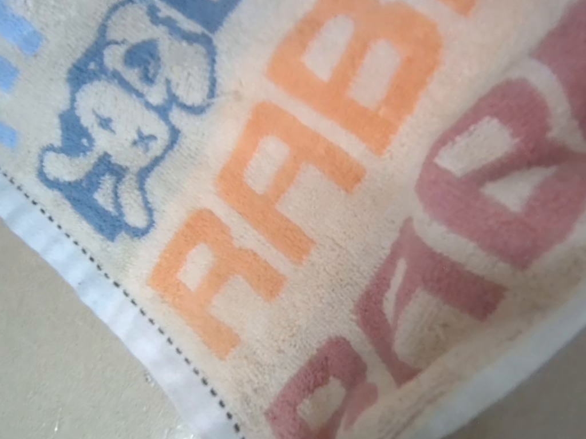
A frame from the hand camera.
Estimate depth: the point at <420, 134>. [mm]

111 millimeters

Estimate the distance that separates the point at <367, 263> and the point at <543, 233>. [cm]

4.7 centimeters

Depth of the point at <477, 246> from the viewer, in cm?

10.0 centimeters

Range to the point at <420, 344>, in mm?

104 millimeters

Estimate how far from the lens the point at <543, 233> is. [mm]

96 millimeters

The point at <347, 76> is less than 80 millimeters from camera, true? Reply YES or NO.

NO

